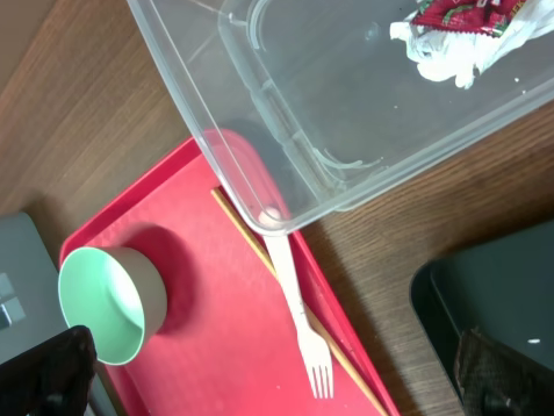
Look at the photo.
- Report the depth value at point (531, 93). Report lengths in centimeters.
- 22.2 cm
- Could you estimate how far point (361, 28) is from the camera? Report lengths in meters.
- 0.259 m
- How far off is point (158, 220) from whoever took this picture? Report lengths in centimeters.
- 36.9 cm
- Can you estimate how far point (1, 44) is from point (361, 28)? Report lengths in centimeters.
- 39.0 cm
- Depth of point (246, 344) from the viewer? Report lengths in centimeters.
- 34.8 cm
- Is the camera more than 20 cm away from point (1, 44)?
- yes
